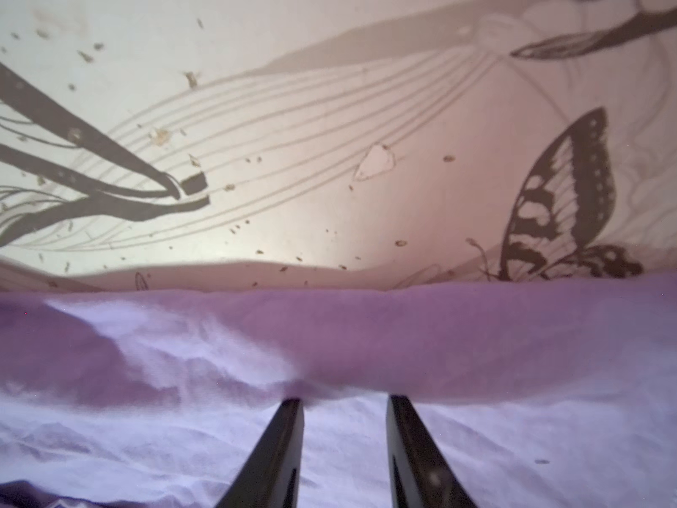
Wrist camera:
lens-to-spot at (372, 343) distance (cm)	9.0
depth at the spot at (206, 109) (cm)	7.8
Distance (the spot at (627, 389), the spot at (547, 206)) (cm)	6.1
